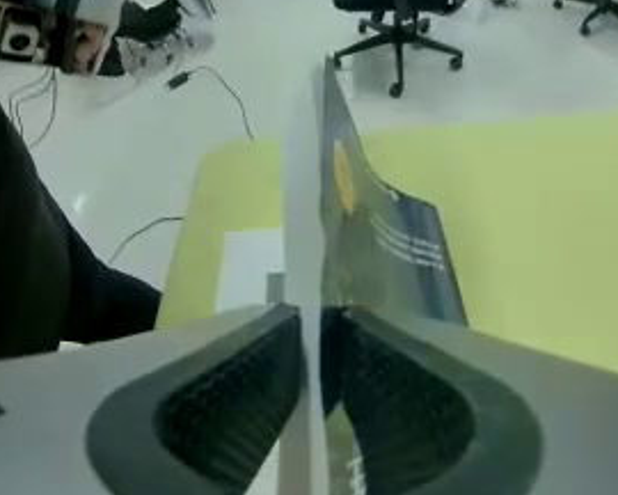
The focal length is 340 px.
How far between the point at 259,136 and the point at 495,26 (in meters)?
1.576

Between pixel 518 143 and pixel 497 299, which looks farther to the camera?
pixel 518 143

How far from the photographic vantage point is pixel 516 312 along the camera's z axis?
273mm

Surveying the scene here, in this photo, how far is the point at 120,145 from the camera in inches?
61.05

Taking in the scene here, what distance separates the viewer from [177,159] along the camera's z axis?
1.450m

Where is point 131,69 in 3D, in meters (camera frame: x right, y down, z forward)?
(-1.156, -1.064, 1.852)

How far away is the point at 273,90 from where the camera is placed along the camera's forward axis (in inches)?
61.97

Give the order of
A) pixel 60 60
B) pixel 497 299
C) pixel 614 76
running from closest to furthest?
1. pixel 60 60
2. pixel 497 299
3. pixel 614 76

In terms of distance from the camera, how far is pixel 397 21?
137.0 centimetres

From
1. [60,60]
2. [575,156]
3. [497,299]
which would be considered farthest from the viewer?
[575,156]

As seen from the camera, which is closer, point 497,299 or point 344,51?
point 497,299

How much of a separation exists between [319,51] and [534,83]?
1.157m

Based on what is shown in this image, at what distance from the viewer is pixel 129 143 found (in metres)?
1.543

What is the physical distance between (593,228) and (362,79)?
1.463 m

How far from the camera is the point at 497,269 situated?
29.1 cm

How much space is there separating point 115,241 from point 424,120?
4.499ft

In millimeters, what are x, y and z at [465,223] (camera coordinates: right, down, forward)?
(148, -18, 313)

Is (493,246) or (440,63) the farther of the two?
(440,63)

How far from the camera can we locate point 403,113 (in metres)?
1.382

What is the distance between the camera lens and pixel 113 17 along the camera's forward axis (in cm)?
18.7

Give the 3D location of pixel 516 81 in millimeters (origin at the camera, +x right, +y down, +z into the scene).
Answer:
(1028, -756, 1387)

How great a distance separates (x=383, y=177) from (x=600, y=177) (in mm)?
247

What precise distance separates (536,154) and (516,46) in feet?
5.776
